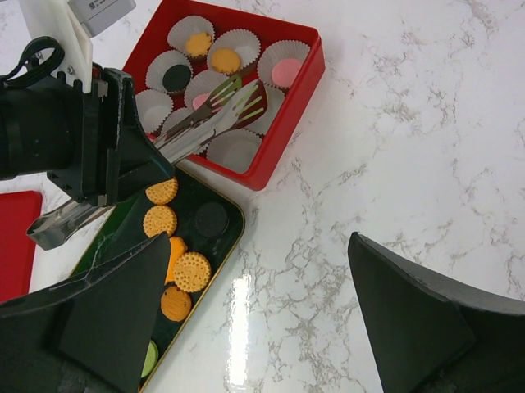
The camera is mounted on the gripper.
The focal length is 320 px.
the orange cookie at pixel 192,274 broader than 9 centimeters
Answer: no
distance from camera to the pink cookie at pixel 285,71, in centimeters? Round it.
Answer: Depth: 43 centimeters.
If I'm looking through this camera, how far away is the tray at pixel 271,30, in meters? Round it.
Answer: Looks like 0.42 meters.
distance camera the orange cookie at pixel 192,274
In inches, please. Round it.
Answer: 15 inches or so.
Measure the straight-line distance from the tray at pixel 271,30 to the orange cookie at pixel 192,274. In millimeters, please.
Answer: Close to 329 millimeters.
